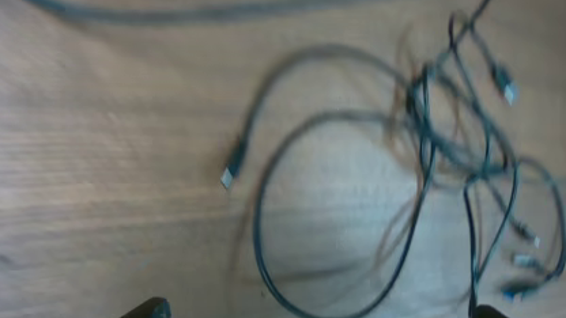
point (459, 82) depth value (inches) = 13.7
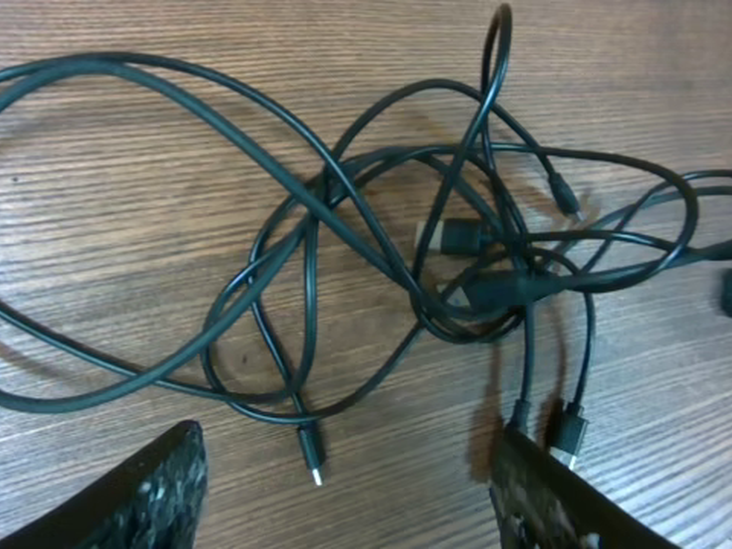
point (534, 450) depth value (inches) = 3.2
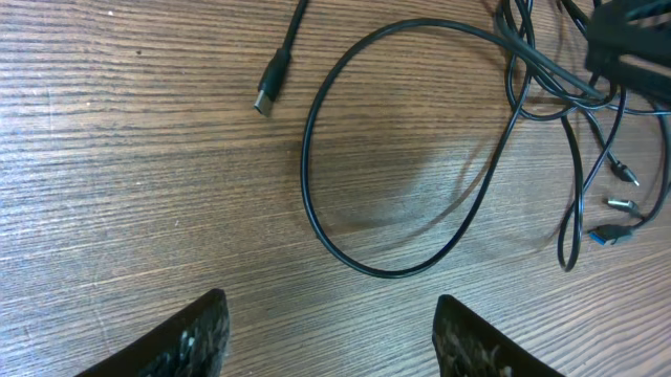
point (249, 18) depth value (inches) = 5.5
